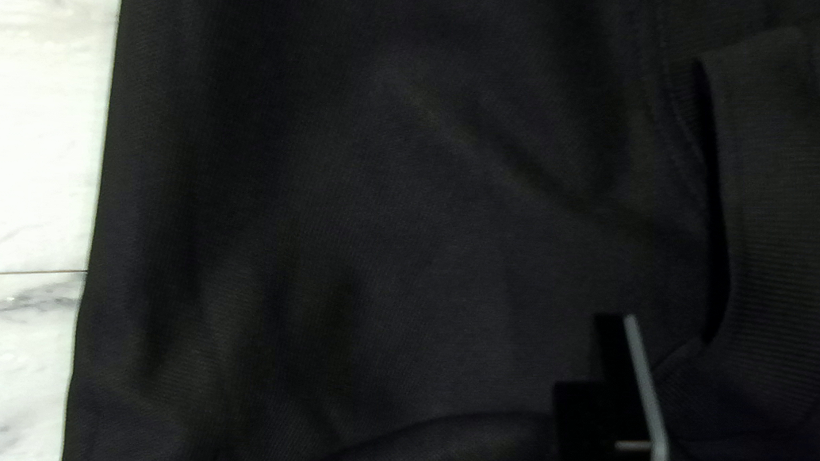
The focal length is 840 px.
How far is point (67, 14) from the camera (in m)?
0.17
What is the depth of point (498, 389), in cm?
20.7
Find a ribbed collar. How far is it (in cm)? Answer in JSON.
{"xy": [801, 221], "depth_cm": 18.0}
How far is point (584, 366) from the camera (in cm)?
19.9
